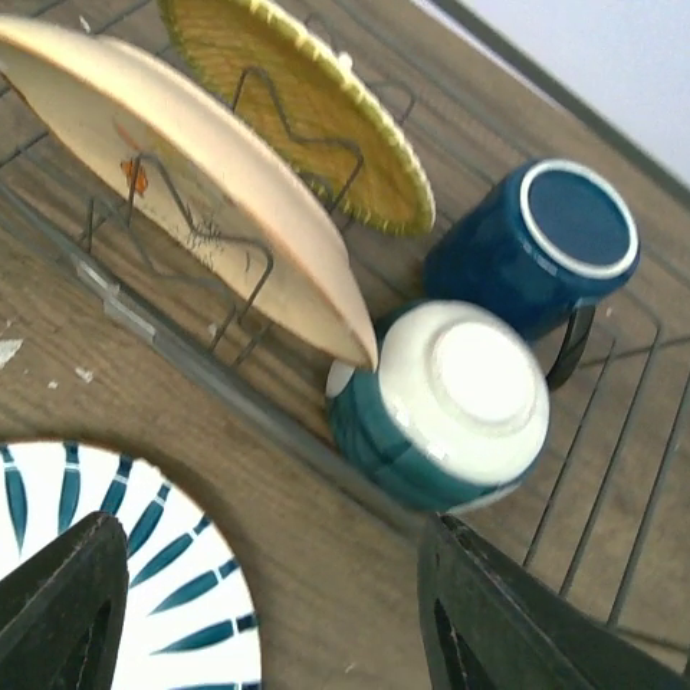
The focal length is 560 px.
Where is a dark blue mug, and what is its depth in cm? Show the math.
Position in the image: (546, 245)
Endpoints: (475, 207), (599, 300)
Span in the image = sqrt((599 - 475)^2 + (300 - 207)^2) = 155 px
True span ≈ 7.9 cm
Distance = focal length * true span / span in the image = 560 * 7.9 / 155 = 28.5 cm
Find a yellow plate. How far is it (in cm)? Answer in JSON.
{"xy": [224, 36], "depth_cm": 27.9}
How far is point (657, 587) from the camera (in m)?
0.346
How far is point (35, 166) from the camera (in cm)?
32.8
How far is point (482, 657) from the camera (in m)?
0.072
